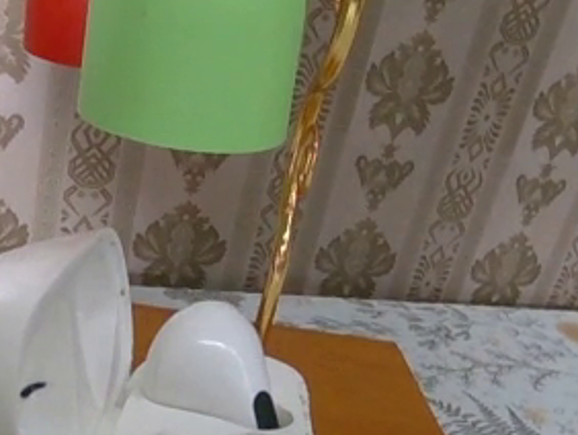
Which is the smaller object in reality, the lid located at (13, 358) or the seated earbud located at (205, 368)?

The seated earbud.

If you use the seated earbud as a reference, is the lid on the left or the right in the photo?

Left.

